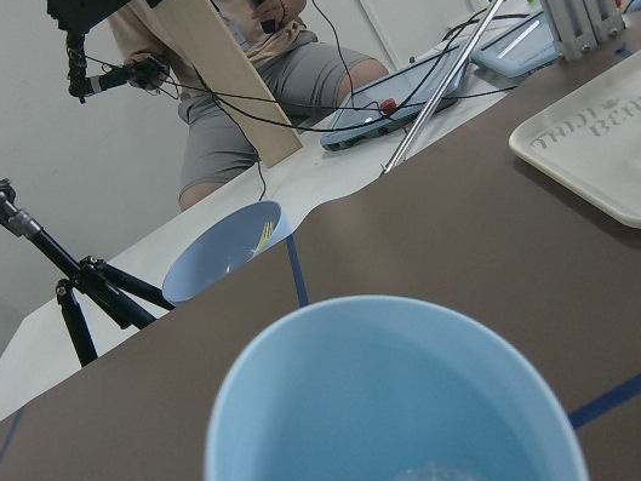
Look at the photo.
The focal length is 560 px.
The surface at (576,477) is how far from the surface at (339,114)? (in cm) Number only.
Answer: 105.5
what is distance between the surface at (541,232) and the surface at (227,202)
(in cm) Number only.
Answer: 86.9
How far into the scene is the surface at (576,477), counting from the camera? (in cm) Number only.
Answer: 14.7
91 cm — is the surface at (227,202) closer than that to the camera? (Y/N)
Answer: N
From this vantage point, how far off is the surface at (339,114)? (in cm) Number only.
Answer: 115.2
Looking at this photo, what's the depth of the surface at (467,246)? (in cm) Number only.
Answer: 45.7
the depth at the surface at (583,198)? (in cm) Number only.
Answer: 40.8
